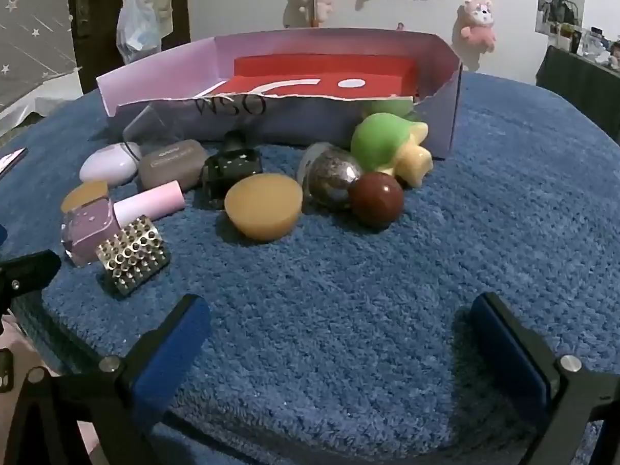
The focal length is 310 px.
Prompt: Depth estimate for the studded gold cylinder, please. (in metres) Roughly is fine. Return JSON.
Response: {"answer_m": 0.11}

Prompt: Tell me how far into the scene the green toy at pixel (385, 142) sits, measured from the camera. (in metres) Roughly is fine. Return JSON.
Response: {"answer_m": 0.17}

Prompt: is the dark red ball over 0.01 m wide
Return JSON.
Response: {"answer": true}

